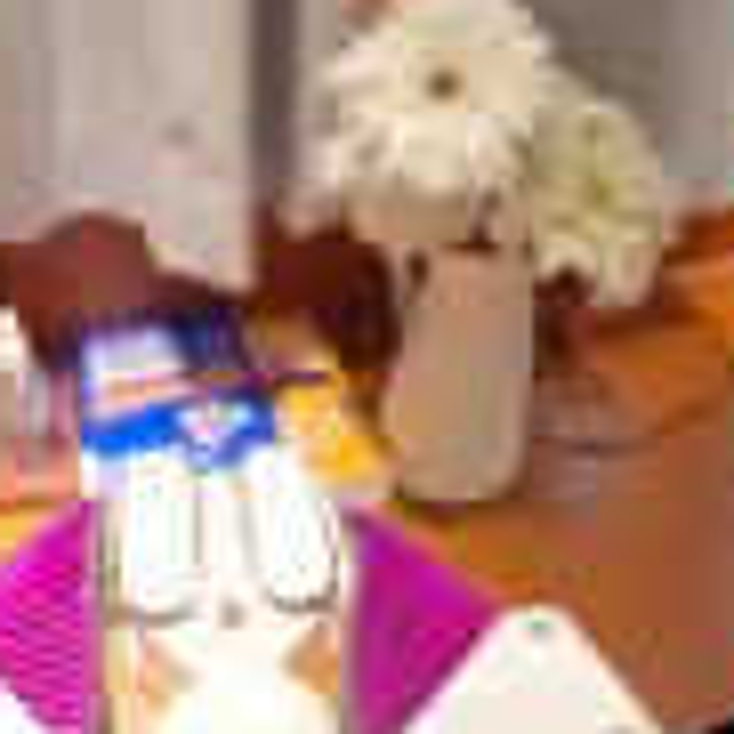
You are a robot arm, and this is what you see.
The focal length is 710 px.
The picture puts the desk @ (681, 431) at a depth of 63.3 cm.
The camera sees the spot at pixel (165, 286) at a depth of 60.3 cm.
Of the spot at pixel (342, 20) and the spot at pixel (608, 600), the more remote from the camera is the spot at pixel (608, 600).
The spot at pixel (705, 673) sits 42.6 cm from the camera.
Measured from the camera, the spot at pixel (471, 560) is 50.9 cm away.
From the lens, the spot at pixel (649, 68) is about 50.4 cm away.
